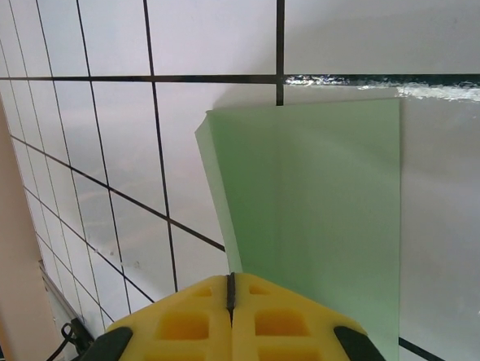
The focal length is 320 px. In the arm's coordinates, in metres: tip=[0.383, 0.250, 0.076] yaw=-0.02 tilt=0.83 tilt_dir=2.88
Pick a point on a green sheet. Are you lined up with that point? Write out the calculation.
Green sheet: at (303, 178)
Going straight down, the gripper lands at: (338, 225)
Gap right in the picture: about -0.017 m
Gap up in the picture: about 0.017 m
Picture right, in the arm's axes = (cos(yaw), sin(yaw)) = (cos(-0.02), sin(-0.02)) = (1.000, -0.020)
Picture up, in the arm's axes = (-sin(yaw), cos(yaw)) = (0.020, 1.000)
Move = gap right * picture right + gap up * picture up = -0.017 * (1.000, -0.020) + 0.017 * (0.020, 1.000) = (-0.017, 0.017) m
Target = tip + move = (0.383, 0.250) + (-0.017, 0.017) = (0.366, 0.267) m
Distance to move = sqrt((-0.017)^2 + 0.017^2) = 0.024 m
Lined up (within 0.02 m)? 0.024 >= 0.02, so no
